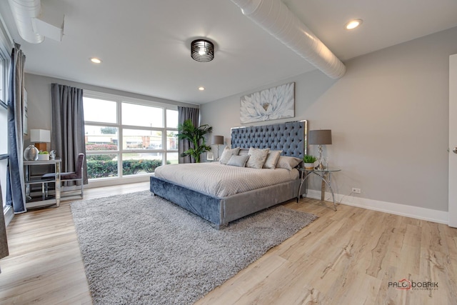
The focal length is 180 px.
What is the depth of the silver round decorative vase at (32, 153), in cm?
308.4
